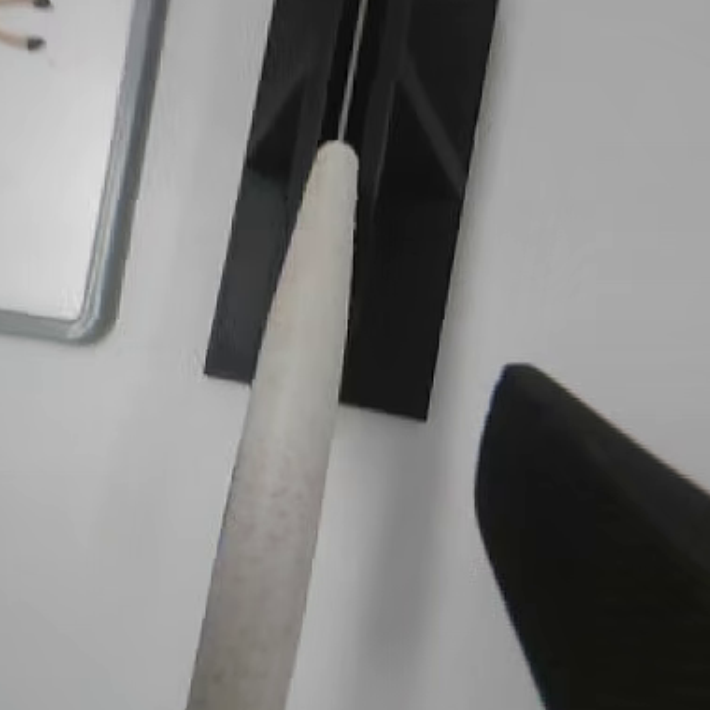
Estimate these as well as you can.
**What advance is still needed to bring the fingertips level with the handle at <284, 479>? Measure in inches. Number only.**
1.7

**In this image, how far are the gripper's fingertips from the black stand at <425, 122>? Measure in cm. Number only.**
15.8

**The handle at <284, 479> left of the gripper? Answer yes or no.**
No.

